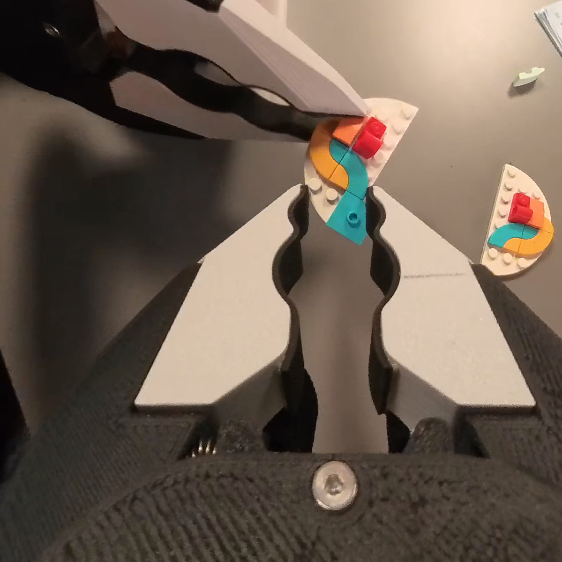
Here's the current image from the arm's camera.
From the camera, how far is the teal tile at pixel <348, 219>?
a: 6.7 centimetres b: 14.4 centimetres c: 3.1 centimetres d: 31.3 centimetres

b: 14.4 centimetres

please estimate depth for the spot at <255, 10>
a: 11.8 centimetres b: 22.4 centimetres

a: 11.8 centimetres

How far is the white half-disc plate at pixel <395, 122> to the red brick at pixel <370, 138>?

1.6 centimetres

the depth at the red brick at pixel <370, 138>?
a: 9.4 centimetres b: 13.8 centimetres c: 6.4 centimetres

b: 13.8 centimetres

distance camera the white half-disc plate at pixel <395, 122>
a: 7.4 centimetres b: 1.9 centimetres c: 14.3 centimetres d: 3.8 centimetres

c: 14.3 centimetres

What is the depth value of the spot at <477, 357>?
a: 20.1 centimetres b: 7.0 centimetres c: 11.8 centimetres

b: 7.0 centimetres

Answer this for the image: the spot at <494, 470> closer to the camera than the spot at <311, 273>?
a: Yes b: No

a: Yes

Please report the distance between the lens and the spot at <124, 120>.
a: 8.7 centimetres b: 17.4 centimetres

b: 17.4 centimetres

